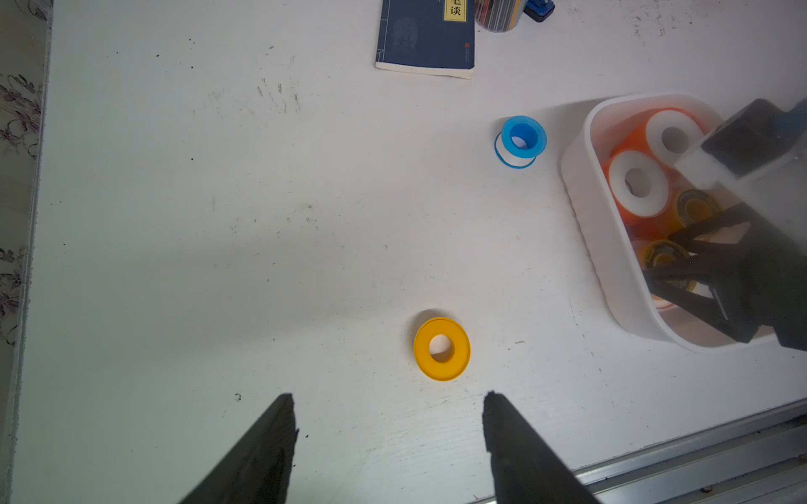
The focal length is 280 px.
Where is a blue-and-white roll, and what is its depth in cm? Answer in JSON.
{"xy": [519, 144], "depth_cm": 35.4}
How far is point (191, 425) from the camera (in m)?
0.267
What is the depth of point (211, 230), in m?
0.313
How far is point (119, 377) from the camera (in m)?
0.274
